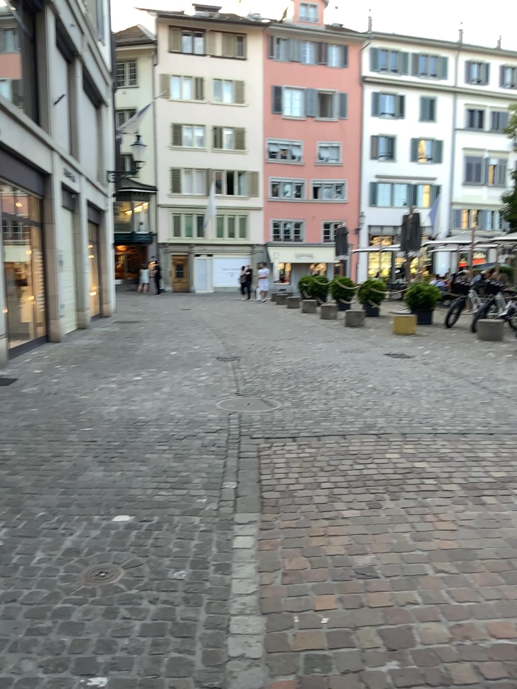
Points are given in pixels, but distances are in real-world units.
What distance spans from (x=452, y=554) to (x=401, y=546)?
9.2 inches

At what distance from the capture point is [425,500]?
3264mm

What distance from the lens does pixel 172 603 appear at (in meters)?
2.32

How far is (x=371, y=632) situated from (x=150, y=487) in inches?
72.5

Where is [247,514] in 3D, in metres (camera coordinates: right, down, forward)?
(-0.05, 0.99, 3.20)

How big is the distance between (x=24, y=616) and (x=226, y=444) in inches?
96.2

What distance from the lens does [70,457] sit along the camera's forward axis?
409 centimetres

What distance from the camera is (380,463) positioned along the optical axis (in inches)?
156

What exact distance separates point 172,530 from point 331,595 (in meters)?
0.98

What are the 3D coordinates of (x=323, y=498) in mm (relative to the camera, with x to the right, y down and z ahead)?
(390, 955, 3389)

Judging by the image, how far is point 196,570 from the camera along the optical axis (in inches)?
102

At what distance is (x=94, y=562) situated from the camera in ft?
8.61

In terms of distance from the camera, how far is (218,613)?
2.26 m

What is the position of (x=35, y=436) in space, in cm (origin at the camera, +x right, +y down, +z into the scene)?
(-178, 79, 458)

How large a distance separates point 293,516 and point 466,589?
1029mm

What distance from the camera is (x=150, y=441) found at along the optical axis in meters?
4.56

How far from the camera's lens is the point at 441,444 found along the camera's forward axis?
4.34 m
